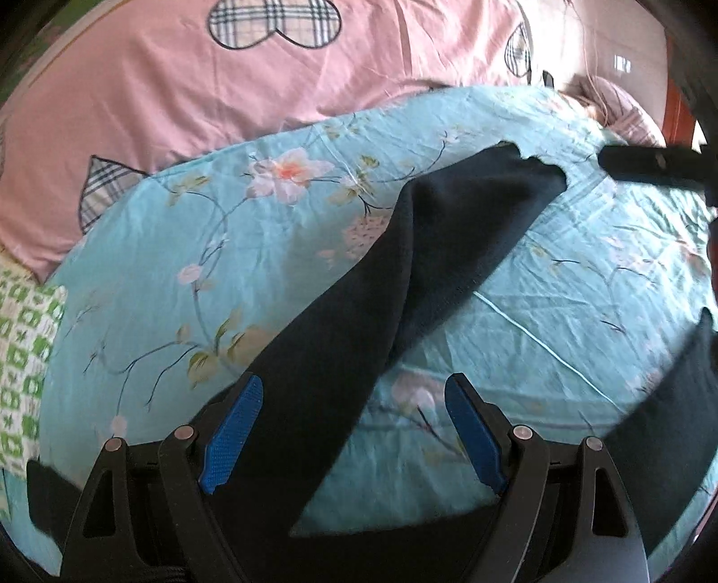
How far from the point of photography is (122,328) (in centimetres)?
22.6

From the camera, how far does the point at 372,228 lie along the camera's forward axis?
0.242 meters

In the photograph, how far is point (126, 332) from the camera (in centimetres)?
22.2

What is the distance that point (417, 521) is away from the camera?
115 mm

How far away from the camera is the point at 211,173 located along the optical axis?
0.329m

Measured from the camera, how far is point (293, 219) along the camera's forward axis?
0.271 m

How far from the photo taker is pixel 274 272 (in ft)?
0.775

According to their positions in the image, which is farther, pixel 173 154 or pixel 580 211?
pixel 173 154

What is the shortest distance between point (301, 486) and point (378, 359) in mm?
88

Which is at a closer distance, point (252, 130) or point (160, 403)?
point (160, 403)

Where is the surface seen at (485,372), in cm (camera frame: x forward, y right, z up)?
(15.1, 8.1, -4.3)

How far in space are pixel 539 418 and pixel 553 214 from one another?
18.7 cm

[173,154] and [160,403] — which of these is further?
[173,154]

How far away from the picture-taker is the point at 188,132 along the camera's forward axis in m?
0.300

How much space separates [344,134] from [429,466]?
39.5cm

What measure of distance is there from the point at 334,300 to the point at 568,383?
0.160m

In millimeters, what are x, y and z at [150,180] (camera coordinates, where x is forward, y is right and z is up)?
(312, -311, 187)

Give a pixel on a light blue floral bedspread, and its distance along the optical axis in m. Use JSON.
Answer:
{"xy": [180, 278], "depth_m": 0.250}
